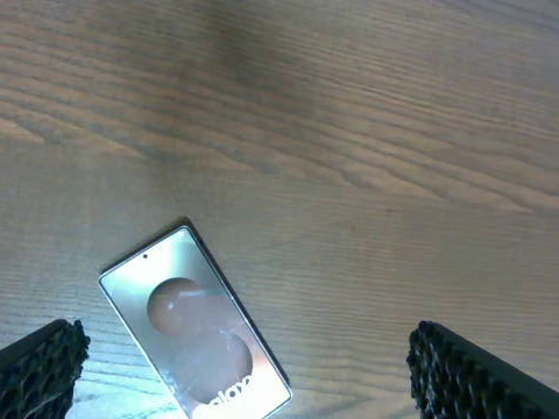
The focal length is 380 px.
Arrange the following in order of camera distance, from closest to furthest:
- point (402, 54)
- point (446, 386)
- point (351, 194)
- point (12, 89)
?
point (446, 386) → point (12, 89) → point (351, 194) → point (402, 54)

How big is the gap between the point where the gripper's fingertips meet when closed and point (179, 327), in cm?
20.8

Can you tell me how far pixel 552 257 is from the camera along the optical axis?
1.306 ft

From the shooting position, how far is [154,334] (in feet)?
0.91

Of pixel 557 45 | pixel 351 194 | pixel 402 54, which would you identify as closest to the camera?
pixel 351 194

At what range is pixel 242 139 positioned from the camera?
1.020 feet

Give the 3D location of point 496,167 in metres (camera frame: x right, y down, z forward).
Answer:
(0.210, -0.041, 0.385)

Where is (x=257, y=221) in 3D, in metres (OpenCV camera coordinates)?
(-0.019, 0.010, 0.310)

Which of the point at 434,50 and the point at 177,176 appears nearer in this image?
the point at 177,176

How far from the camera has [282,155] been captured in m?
0.32

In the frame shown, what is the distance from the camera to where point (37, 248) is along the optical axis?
26.0 cm

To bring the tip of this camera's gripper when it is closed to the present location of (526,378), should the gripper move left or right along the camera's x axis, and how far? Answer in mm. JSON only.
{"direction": "right", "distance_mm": 53}

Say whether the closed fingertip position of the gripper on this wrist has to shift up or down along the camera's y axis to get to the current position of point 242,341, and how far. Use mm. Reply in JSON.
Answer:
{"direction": "down", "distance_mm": 70}

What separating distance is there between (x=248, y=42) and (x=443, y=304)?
0.29 m

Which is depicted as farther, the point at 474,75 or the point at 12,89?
the point at 474,75

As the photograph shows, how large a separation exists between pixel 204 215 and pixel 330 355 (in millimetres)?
158

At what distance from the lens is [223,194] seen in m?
0.30

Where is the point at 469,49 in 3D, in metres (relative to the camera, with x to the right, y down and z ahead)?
(0.186, -0.157, 0.386)

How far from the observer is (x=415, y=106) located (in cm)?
36.2

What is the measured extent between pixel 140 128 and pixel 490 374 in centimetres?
27.7

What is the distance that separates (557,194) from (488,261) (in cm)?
10.9

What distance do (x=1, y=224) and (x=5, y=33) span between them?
14.2 centimetres

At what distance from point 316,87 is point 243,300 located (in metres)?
0.19

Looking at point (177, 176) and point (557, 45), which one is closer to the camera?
point (177, 176)

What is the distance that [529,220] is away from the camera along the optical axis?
0.39m

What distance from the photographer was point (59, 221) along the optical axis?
0.27 m

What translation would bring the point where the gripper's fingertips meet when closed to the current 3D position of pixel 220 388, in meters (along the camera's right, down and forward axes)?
(-0.037, 0.105, 0.195)
